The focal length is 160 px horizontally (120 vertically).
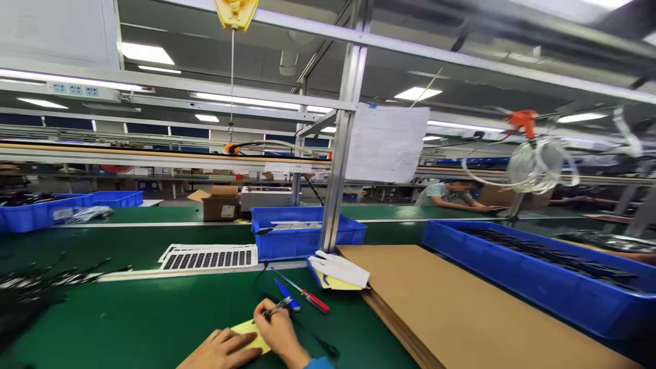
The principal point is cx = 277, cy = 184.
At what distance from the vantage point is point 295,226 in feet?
3.007

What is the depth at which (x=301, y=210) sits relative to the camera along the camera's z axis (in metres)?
0.993

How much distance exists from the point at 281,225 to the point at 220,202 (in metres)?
0.437

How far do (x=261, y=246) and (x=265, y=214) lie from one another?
0.300 m

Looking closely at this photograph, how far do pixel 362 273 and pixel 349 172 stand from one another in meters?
0.400

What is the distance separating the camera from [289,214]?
3.133 feet

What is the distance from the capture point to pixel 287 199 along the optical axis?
43.11 inches

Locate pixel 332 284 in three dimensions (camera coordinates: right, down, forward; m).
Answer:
(0.155, 0.371, 0.454)

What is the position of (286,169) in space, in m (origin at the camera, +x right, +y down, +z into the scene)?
(0.029, -0.068, 0.529)

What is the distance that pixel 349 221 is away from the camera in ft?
2.566

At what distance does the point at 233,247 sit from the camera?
26.18 inches

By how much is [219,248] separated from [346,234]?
533mm

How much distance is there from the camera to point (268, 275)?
540 millimetres

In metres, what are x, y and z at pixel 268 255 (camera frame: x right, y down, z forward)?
(-0.034, 0.363, 0.633)

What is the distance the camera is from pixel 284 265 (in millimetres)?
596

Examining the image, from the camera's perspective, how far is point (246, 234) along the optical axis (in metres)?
1.111
